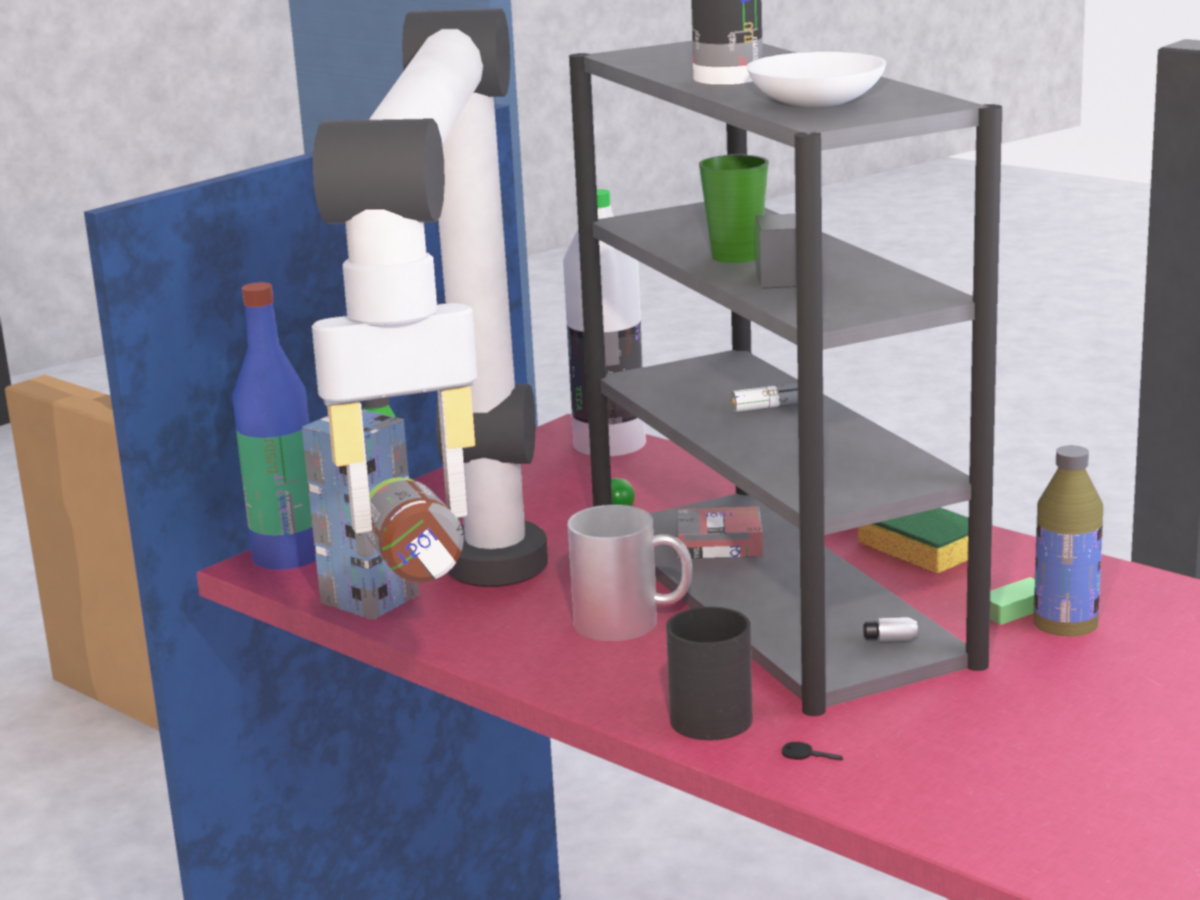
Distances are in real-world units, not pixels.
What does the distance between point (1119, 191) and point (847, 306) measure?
16.356ft

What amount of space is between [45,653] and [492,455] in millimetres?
1933

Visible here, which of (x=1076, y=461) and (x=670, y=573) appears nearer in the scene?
(x=1076, y=461)

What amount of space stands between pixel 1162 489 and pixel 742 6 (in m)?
1.758

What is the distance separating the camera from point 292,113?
547.5cm

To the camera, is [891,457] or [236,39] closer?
[891,457]

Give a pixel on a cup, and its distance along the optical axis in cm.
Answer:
(733, 203), 183.4 cm

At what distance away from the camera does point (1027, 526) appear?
3.999 m

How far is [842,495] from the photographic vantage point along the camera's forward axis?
176.2cm

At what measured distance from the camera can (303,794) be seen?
2.426 metres

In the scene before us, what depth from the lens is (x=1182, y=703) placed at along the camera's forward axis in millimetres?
1757

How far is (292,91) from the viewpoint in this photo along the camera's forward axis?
545.7 centimetres

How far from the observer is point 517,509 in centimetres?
205.7

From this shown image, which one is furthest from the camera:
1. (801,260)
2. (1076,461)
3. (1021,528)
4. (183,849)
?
(1021,528)

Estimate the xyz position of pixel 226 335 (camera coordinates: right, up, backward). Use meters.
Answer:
(-0.410, 0.126, -2.190)

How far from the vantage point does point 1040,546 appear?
73.80 inches

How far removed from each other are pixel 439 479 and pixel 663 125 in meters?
4.049

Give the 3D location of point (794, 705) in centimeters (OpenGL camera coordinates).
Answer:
(17.4, -22.9, -178.7)

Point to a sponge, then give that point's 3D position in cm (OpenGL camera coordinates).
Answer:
(921, 538), at (32.7, -9.0, -203.1)
